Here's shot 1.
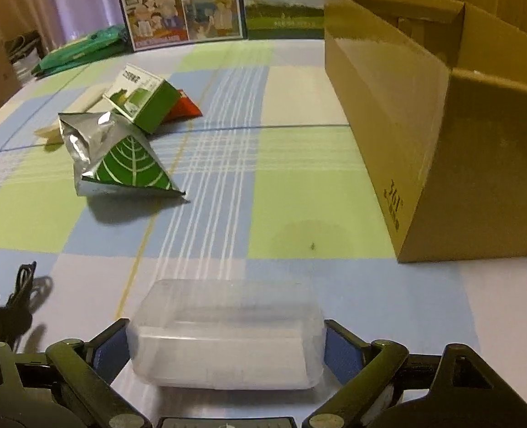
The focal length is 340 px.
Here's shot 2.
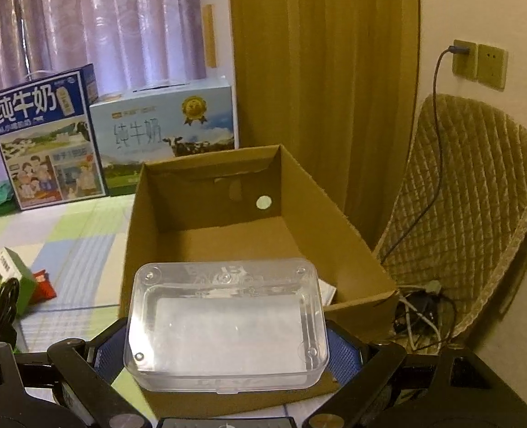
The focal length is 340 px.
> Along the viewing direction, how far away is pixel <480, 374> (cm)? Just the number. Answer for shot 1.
6.7
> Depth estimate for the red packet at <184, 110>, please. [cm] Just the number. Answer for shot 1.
36.3
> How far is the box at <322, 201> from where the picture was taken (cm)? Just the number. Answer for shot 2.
38.7
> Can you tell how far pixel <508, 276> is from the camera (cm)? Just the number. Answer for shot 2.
58.1
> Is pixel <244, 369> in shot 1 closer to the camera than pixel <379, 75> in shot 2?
yes
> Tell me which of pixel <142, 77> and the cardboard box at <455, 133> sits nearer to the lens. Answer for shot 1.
cardboard box at <455, 133>
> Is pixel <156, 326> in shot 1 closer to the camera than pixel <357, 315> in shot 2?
yes
